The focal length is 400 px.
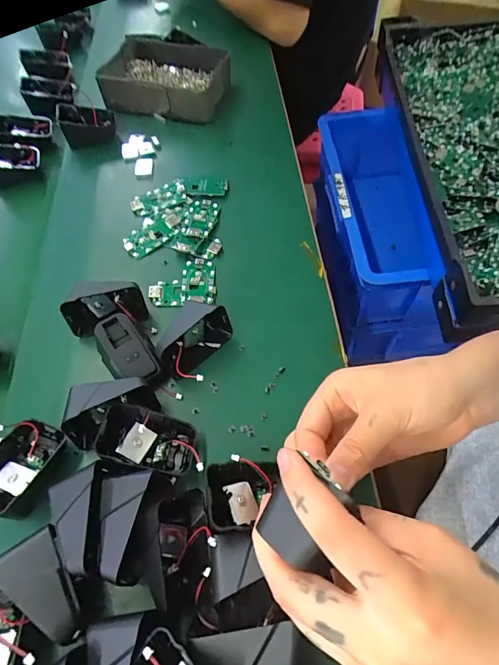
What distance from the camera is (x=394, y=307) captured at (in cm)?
63.2

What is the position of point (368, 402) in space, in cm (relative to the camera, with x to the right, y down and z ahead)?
(7.1, 4.2, 23.7)

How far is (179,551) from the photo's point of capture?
0.27 meters

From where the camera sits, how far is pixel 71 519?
0.844 ft

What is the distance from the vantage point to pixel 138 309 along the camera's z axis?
0.38 meters

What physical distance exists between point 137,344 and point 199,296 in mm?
79

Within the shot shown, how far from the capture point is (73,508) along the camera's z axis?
10.24 inches

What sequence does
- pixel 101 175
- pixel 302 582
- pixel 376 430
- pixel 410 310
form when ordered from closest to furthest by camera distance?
pixel 302 582, pixel 376 430, pixel 101 175, pixel 410 310

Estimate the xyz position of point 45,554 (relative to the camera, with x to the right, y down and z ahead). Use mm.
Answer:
(-128, 139, 248)

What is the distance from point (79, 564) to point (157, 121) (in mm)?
526

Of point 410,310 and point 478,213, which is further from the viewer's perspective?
point 410,310

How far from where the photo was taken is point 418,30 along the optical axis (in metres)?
0.71

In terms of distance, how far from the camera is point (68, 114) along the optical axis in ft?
1.66

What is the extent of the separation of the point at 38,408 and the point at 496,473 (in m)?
0.40

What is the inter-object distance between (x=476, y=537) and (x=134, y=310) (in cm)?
34.9

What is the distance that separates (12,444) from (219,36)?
0.76 metres

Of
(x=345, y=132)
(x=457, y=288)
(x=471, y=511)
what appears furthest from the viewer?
(x=345, y=132)

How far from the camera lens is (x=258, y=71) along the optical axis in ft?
1.94

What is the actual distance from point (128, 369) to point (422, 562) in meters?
0.24

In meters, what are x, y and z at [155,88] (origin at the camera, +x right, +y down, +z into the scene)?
(-0.123, -0.320, 0.520)

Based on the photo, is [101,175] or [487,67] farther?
[487,67]

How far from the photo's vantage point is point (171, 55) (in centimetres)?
58.7

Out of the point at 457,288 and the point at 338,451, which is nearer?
the point at 338,451
